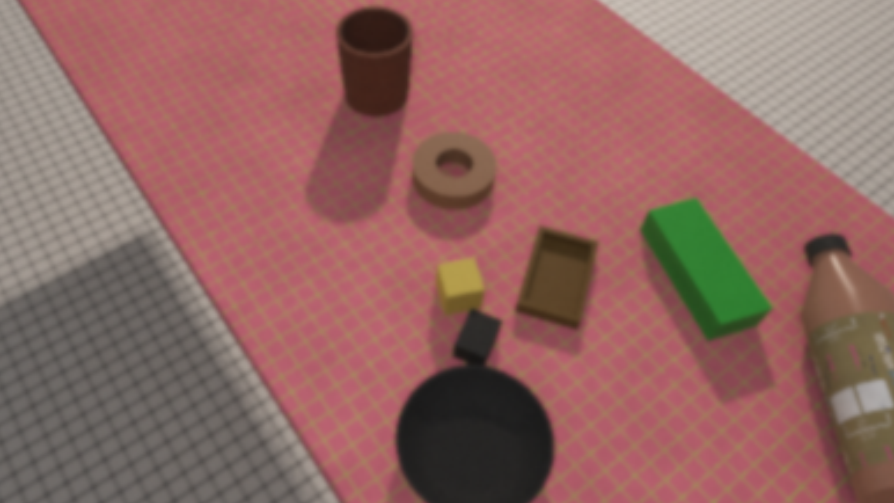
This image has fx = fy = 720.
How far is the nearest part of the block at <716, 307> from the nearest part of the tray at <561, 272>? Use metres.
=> ~0.044m
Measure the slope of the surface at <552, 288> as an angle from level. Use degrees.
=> ~0 degrees
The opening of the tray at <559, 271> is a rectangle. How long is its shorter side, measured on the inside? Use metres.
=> ~0.040m
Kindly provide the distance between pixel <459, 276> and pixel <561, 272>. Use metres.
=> ~0.089m
